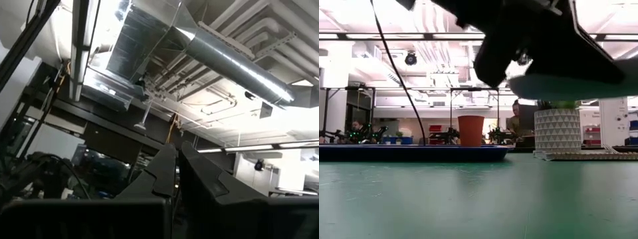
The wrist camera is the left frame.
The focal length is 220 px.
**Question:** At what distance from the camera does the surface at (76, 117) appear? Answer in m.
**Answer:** Its depth is about 4.229 m.

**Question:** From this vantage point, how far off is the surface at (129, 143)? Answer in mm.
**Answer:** That's 4451 mm.

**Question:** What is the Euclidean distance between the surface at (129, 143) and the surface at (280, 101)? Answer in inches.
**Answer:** ~114.8 in

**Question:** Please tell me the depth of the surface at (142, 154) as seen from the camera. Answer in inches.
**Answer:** The depth is 176.3 in.

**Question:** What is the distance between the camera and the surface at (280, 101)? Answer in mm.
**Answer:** 2403 mm from the camera.

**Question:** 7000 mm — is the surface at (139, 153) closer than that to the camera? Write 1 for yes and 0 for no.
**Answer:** 1

